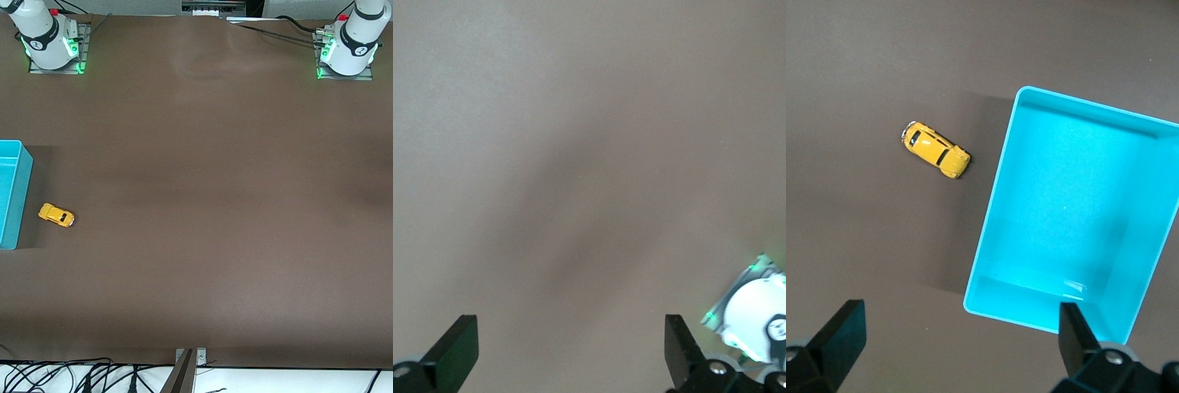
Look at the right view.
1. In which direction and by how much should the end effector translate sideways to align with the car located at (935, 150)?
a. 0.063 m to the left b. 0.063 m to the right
a
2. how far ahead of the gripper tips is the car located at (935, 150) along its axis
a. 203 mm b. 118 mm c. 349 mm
c
